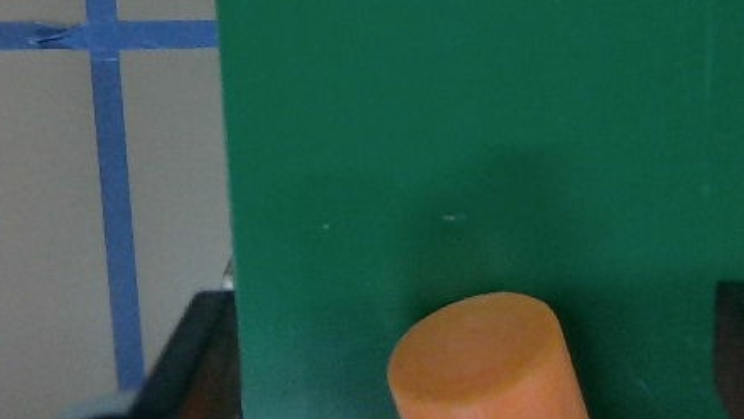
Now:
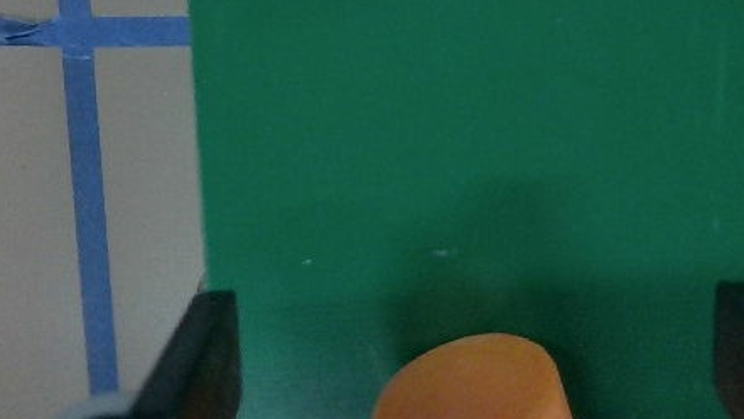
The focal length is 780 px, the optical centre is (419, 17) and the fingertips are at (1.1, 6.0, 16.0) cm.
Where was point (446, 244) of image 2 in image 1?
[453, 210]
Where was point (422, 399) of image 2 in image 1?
[433, 351]
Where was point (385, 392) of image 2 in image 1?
[399, 345]
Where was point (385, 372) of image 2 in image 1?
[399, 330]
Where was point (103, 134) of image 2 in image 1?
[129, 131]
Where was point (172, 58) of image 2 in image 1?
[195, 59]
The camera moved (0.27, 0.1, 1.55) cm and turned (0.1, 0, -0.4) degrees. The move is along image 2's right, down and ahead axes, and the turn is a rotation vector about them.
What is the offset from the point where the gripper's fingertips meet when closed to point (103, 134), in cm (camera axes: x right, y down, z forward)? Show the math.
Match in image 1: (129, 131)
Lens distortion: small
Corrected for the turn = (129, 131) rotated by (-0.1, 0, 0.4) degrees = (128, 130)
Disparity in x = 128 - 103 = 25 px
Pixels from centre = 128 - 419 = -291 px
Depth = (focal length · move right - pixels from centre · move ahead) / disparity = (780 · 0.27 - (-291) · 1.55) / 25 = (210.6 - (-451.05)) / 25 = 661.65 / 25 = 26.5 cm
Right of the camera = (x - centre x) · depth / focal length = (103 - 419) · 26.5 / 780 = -10.7 cm
Down from the camera = (y - centre y) · depth / focal length = (134 - 17) · 26.5 / 780 = 4.0 cm
Offset = (right, down, depth) - fingertips = (-10.7, 4.0, 26.5) - (1.1, 6.0, 16.0) = (-11.8, -2.0, 10.5) cm
Would closing now pinch that exact spot? no
